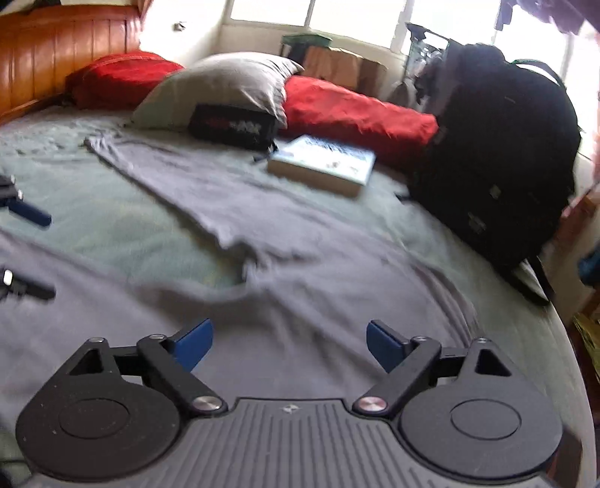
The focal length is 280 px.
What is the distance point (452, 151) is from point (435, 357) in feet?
1.82

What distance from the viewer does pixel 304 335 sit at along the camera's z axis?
221 mm

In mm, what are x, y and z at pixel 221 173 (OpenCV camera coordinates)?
(-116, -141, 445)

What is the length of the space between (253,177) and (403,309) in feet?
1.05

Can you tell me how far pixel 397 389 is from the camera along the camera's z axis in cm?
6.2

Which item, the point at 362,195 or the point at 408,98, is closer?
the point at 362,195

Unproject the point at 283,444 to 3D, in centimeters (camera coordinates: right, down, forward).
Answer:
(-0.1, 3.6, 4.6)

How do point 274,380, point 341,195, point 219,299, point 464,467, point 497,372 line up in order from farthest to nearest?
1. point 341,195
2. point 219,299
3. point 274,380
4. point 497,372
5. point 464,467

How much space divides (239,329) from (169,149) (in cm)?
45.6

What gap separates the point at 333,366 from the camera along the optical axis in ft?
0.68

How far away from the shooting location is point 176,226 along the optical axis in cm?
30.6

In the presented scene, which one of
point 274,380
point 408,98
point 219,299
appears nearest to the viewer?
point 274,380

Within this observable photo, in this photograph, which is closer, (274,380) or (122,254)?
(274,380)

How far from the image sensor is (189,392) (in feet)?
0.20

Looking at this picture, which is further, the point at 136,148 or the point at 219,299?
the point at 136,148

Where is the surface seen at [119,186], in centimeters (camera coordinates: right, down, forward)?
(-25.9, -10.8, 35.7)

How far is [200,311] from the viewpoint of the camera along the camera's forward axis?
0.704ft

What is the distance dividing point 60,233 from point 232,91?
528 millimetres

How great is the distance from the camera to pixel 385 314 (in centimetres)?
26.1

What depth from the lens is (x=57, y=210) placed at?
11.25 inches

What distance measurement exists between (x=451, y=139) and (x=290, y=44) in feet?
5.38

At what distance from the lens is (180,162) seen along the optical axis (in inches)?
18.08

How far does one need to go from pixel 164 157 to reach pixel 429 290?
491 mm
